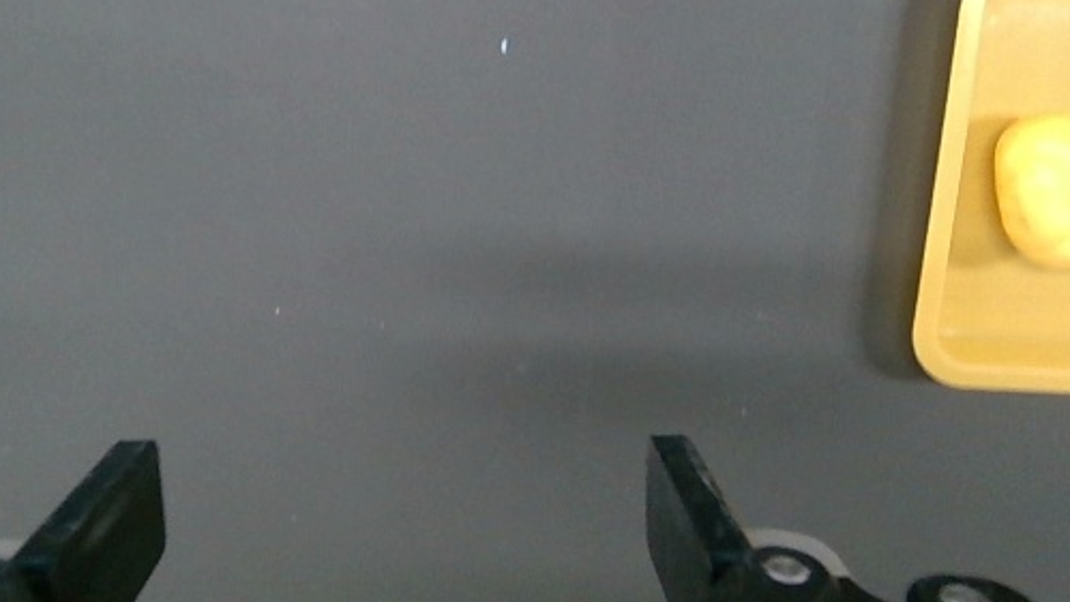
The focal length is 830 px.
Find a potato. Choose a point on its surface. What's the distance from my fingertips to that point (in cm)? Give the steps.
Where the fingertips would meet: pixel (406, 492), depth ≈ 16.4 cm
Potato: pixel (1058, 193), depth ≈ 46.1 cm
Forward = object depth − fingertip depth = 46.1 − 16.4 = 29.7 cm
Right of the fingertips ≈ 34.6 cm
Down from the fingertips ≈ -5.4 cm
Distance = √(forward² + right² + down²) = √(29.7² + 34.6² + (-5.4)²) = 45.9 cm
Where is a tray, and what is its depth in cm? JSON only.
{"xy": [961, 301], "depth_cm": 52.2}
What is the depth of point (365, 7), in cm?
49.9
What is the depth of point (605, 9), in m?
0.498
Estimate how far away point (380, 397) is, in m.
0.541
